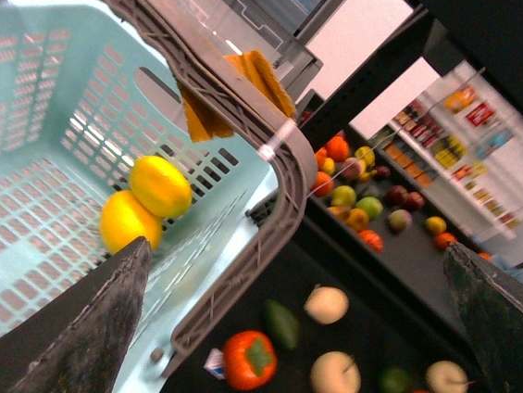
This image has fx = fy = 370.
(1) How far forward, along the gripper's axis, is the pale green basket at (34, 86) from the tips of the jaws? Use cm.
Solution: ~29.2 cm
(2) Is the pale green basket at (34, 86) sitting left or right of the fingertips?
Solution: left
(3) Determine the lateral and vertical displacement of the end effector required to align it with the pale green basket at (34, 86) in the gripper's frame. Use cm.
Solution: left: 24.4 cm / down: 4.0 cm
